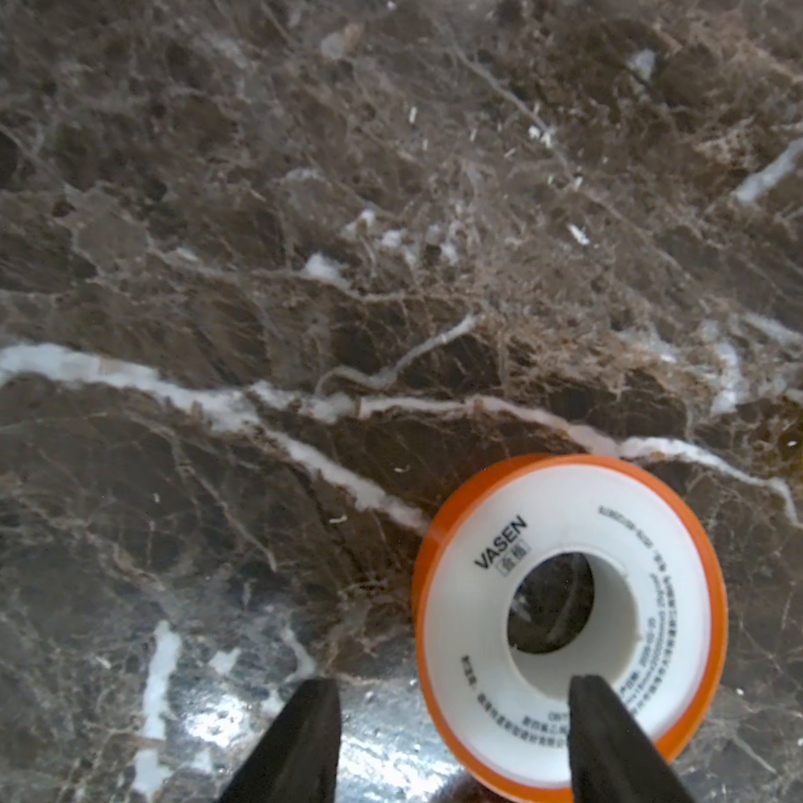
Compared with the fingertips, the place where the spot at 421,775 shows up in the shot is lower.
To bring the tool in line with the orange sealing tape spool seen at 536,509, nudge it right.
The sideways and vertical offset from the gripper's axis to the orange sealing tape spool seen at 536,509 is 1.9 centimetres right and 2.1 centimetres up.
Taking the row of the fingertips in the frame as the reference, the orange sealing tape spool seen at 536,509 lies above it.
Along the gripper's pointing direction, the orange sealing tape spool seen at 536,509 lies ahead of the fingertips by 2.9 centimetres.
